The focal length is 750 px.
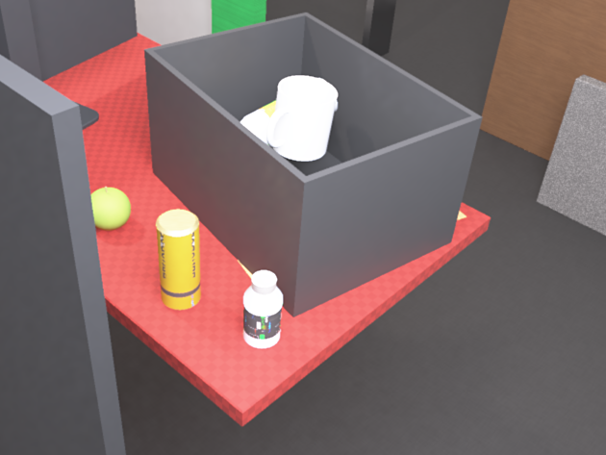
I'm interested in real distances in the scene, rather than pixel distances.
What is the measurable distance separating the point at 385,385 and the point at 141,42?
110.5 centimetres

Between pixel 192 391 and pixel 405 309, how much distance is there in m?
0.71

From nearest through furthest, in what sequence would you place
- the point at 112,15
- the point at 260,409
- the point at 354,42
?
the point at 260,409 → the point at 354,42 → the point at 112,15

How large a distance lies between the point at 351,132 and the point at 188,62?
0.29 m

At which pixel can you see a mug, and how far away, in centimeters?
(300, 119), 104.7 centimeters

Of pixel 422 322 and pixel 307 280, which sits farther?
pixel 422 322

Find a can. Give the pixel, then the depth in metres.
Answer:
(179, 259), 0.935 metres

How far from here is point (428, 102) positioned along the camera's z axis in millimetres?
1073

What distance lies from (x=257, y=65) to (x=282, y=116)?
0.22 metres

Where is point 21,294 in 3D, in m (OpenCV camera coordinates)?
(-0.246, 0.059, 0.655)

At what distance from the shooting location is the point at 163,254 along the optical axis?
36.92 inches

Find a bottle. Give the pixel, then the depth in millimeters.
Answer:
(262, 311), 912 millimeters

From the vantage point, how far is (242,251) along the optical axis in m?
1.06

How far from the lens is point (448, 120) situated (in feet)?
3.45

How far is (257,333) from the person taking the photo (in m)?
0.94

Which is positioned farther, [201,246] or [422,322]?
[422,322]

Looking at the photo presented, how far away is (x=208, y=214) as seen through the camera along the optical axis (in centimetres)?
111.2

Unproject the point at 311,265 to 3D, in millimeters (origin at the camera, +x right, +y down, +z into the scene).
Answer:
(10, 49, 958)

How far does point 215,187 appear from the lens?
1.06m

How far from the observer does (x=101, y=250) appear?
1079 millimetres
